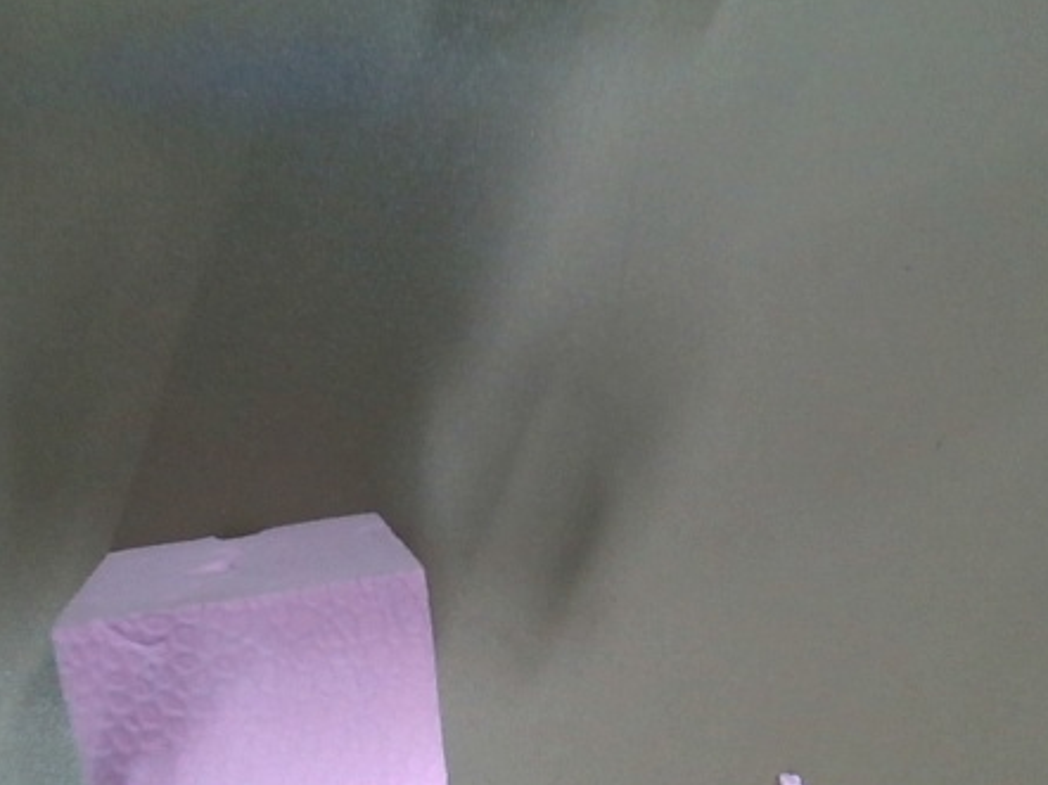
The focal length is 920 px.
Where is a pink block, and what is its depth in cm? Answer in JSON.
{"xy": [250, 679], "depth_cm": 14.9}
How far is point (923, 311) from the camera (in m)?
0.235
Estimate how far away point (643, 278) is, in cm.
21.6
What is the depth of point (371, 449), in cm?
20.8
